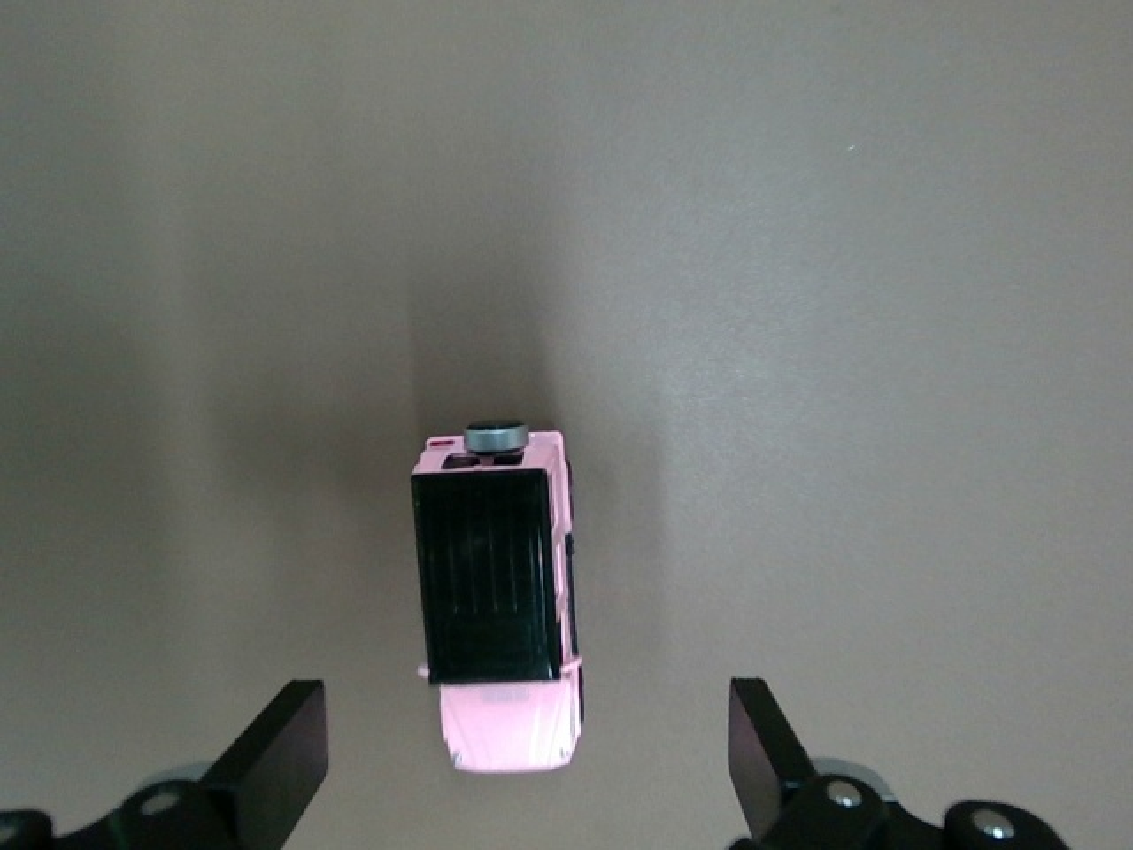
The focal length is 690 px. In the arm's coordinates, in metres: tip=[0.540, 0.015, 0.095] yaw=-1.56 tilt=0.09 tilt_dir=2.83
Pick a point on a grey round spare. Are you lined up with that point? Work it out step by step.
Grey round spare: pixel (494, 432)
Where the gripper would land: (544, 601)
Gap right in the picture ≈ -0.015 m
Gap up in the picture ≈ 0.052 m
Picture right, in the arm's axes = (cos(yaw), sin(yaw)) = (cos(-1.56), sin(-1.56)) = (0.011, -1.000)
Picture up, in the arm's axes = (-sin(yaw), cos(yaw)) = (1.000, 0.011)
Move = gap right × picture right + gap up × picture up = -0.015 × (0.011, -1.000) + 0.052 × (1.000, 0.011) = (0.052, 0.016) m
Target = tip + move = (0.540, 0.015) + (0.052, 0.016) = (0.592, 0.031) m
Length of the move = √(0.052² + 0.016²) = 0.054 m
Lined up (within 0.02 m)? 0.054 ≥ 0.02, so no
